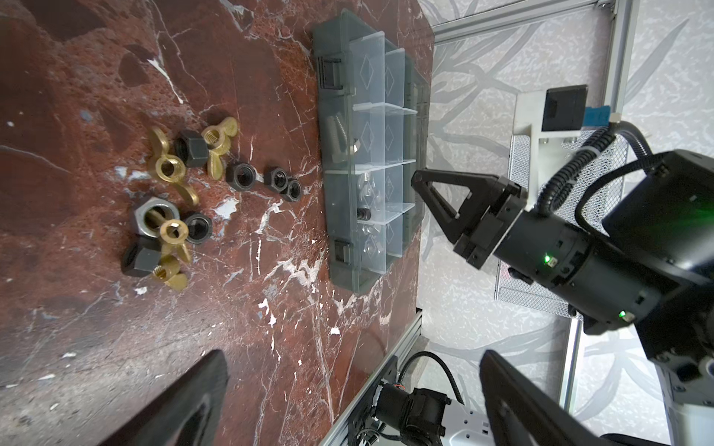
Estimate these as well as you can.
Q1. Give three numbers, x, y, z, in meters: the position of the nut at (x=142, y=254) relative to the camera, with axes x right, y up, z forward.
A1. (-0.126, -0.018, 0.148)

